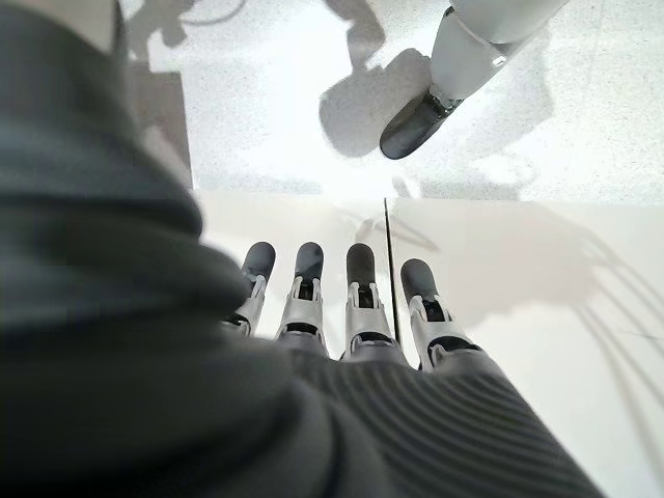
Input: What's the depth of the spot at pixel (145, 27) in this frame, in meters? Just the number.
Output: 0.565
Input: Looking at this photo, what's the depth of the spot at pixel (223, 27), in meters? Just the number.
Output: 0.541
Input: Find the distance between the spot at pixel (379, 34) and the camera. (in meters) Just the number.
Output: 0.495
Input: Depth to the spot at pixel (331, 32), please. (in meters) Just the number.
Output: 0.509
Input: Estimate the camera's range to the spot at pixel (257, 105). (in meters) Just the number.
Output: 0.571
